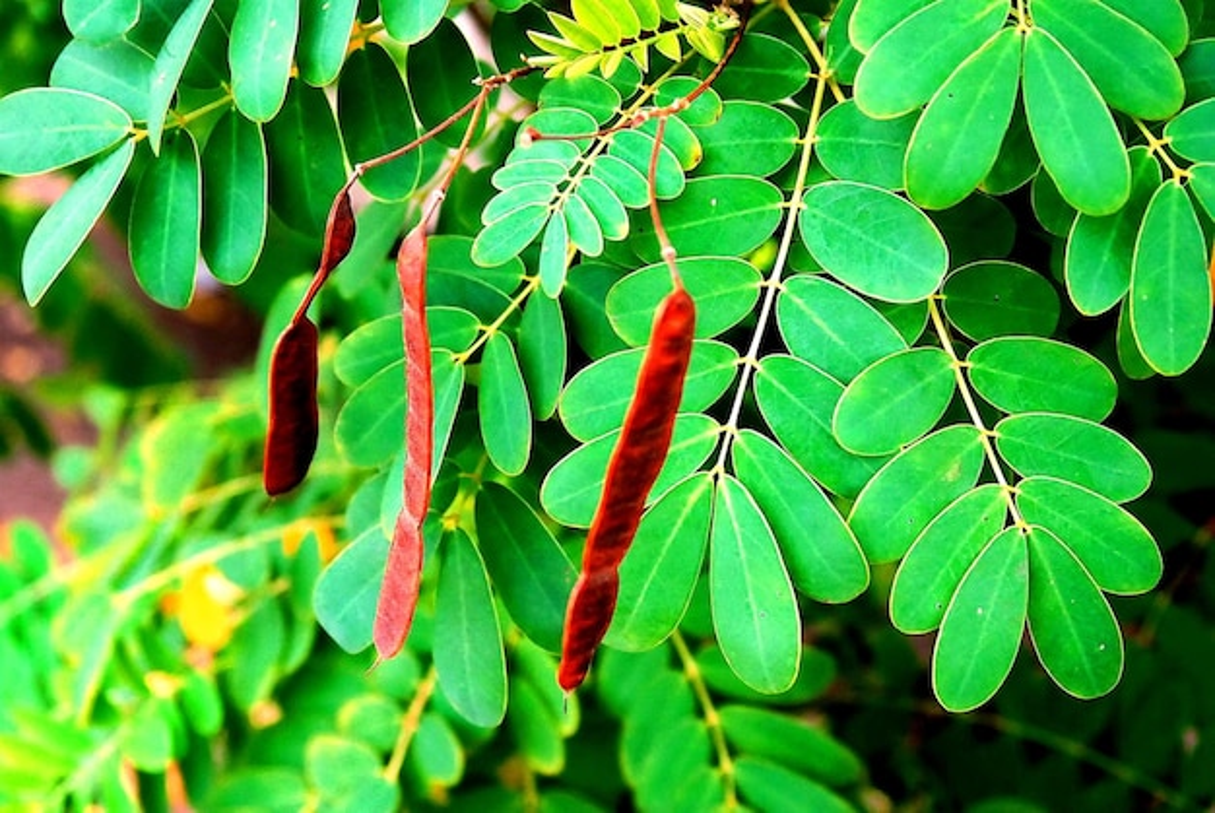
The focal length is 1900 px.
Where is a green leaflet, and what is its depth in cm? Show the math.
Pixel: (752, 594)
Opposite edges: (726, 476), (773, 693)
Size in pixels = sqrt((773 - 726)^2 + (693 - 476)^2) = 222 px
Physical size: about 3.2 cm
Distance = focal length * physical size / size in pixels = 1900 * 3.2 / 222 = 27.4 cm
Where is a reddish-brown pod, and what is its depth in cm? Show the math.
Pixel: (416, 458)
Opposite edges: (396, 652), (424, 218)
Size in pixels = sqrt((424 - 396)^2 + (652 - 218)^2) = 435 px
Physical size: about 6.0 cm
Distance = focal length * physical size / size in pixels = 1900 * 6.0 / 435 = 26.2 cm
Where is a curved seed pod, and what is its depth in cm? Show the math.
Pixel: (627, 484)
Opposite edges: (565, 689), (682, 286)
Size in pixels = sqrt((682 - 565)^2 + (689 - 286)^2) = 420 px
Physical size: about 5.3 cm
Distance = focal length * physical size / size in pixels = 1900 * 5.3 / 420 = 24.0 cm
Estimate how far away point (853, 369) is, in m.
0.28
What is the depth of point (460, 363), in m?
0.30
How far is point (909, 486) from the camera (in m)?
0.27
